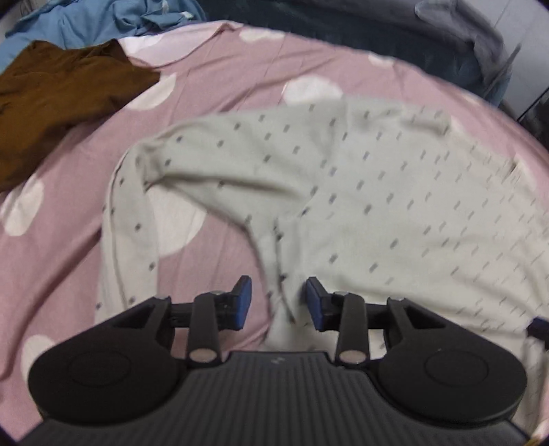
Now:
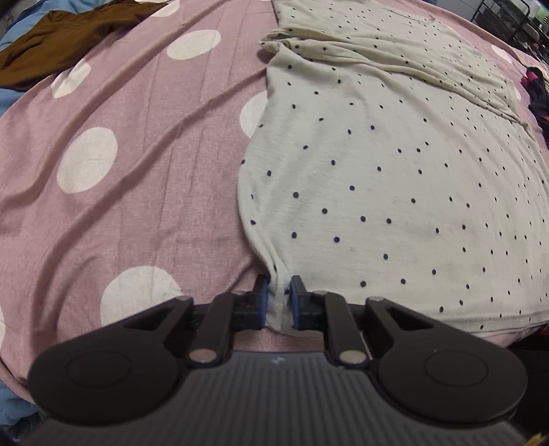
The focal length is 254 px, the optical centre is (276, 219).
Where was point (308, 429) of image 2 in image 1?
on the gripper
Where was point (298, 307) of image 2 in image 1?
on the gripper
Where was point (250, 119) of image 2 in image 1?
hidden
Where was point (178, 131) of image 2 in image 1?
hidden
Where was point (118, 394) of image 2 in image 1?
on the gripper
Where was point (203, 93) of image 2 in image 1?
hidden
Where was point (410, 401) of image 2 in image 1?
on the gripper
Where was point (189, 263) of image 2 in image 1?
out of view
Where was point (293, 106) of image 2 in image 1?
hidden
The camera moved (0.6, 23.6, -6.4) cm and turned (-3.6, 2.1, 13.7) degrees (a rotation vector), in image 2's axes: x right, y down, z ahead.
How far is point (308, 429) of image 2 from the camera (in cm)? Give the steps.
Match in image 1: it moves with the camera, so can't triangulate
Depth by eye ≈ 3.7 cm
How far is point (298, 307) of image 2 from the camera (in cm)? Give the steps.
Match in image 1: it moves with the camera, so can't triangulate
Depth by eye ≈ 10.4 cm
